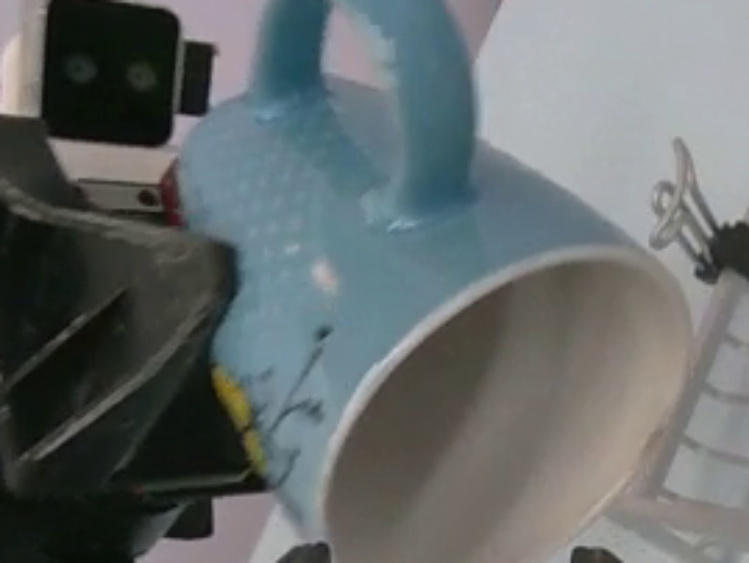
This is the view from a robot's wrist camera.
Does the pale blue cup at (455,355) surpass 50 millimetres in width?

Yes

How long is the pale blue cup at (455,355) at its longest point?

113 millimetres

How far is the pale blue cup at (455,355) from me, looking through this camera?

224 millimetres

